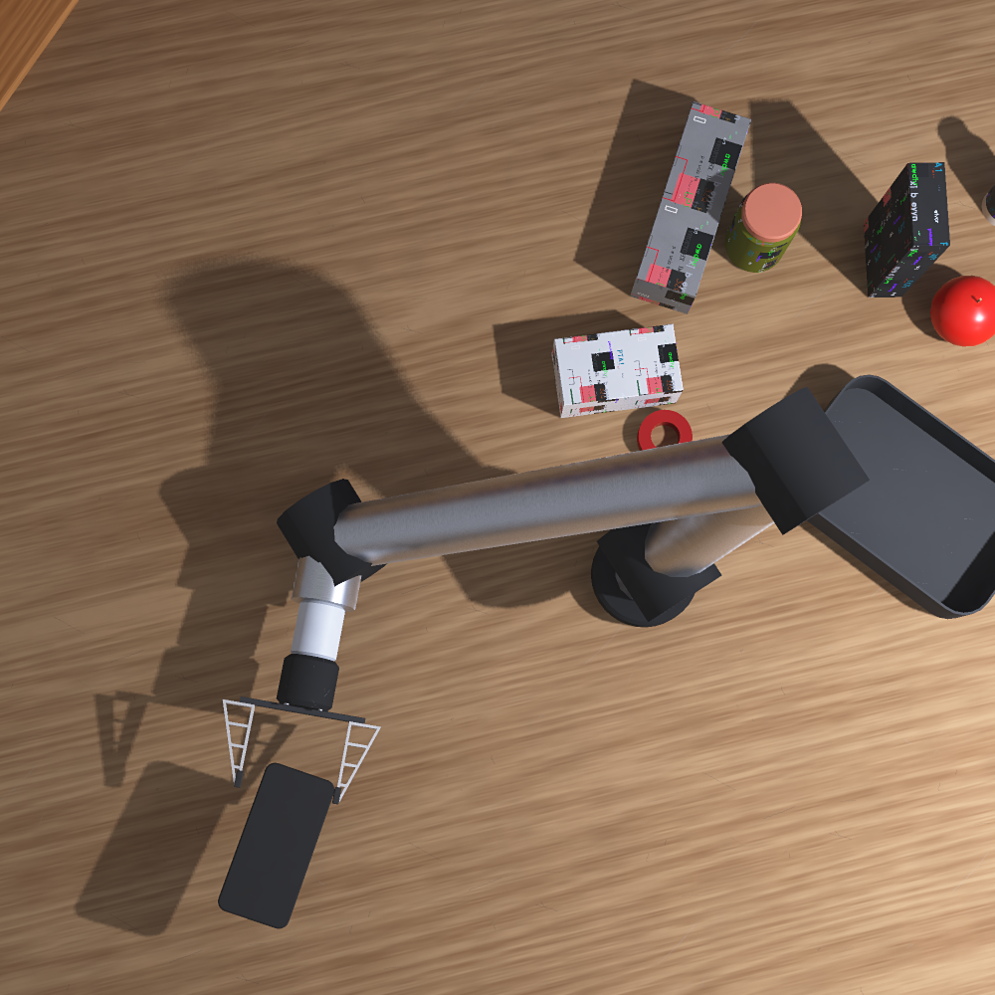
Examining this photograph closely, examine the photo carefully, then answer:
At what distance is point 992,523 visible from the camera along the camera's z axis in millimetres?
1672

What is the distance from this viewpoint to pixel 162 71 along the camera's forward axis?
1749 mm

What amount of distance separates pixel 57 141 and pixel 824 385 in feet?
2.987

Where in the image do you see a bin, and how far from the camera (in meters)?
(914,499), 1.675 meters

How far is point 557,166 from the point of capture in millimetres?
1735

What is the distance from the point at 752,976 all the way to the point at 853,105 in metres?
0.974

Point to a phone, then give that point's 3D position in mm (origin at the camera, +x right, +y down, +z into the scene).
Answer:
(276, 846), at (-220, 346, 1511)

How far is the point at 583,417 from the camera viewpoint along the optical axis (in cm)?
169.0

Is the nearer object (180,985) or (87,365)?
(180,985)

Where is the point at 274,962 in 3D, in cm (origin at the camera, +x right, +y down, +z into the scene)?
(-23.4, 48.8, 159.7)

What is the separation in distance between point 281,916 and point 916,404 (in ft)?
2.787

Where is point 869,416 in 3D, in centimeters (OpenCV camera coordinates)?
(41.2, -9.0, 169.0)

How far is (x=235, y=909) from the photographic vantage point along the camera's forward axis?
1.493 m

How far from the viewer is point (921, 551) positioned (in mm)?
1667

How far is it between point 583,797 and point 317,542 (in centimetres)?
39.5

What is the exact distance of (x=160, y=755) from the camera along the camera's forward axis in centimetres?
163.0

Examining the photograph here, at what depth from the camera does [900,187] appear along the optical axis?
1.572m
